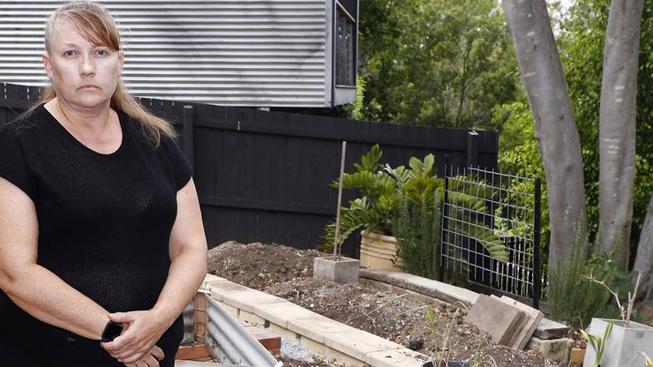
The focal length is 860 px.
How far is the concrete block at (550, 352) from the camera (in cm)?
585.5
